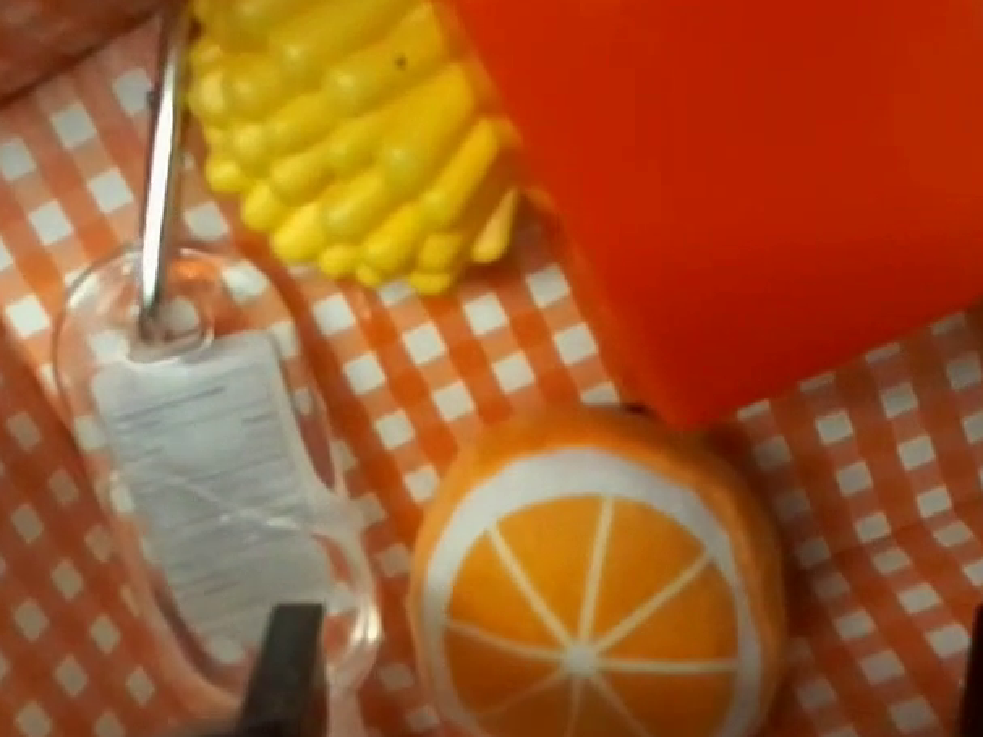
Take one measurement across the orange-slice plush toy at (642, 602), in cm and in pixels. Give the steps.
Physical span ≈ 5.5 cm
Opposite edges: (417, 548), (784, 637)
Span in pixels = √((784 − 417)² + (637 − 548)²) = 378 px
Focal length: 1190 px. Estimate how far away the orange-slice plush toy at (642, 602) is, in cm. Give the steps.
Depth = focal length × physical span ÷ span in pixels = 1190 × 5.5 ÷ 378 = 17.3 cm
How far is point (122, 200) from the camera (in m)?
0.18
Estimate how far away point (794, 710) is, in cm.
18.7
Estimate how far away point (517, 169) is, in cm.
15.2
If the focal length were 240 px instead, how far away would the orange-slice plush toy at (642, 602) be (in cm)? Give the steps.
Depth = focal length × physical span ÷ span in pixels = 240 × 5.5 ÷ 378 = 3.5 cm
